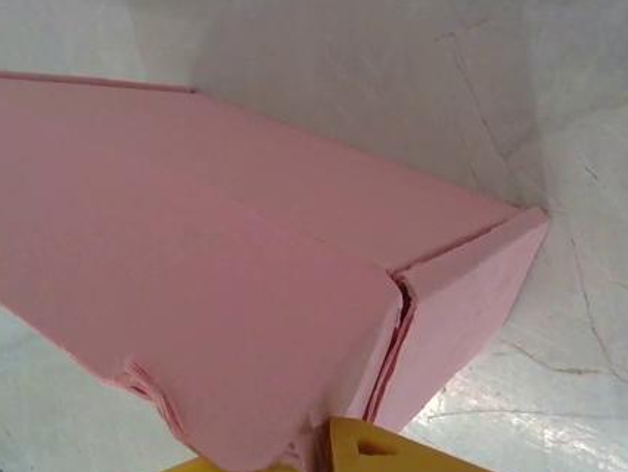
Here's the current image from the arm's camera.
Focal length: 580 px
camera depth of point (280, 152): 177 mm.
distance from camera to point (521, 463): 194 mm.
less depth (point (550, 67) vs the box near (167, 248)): The box near (167, 248).
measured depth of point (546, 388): 185 mm.
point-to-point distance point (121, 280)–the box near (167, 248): 11 mm.
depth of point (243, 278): 105 mm.
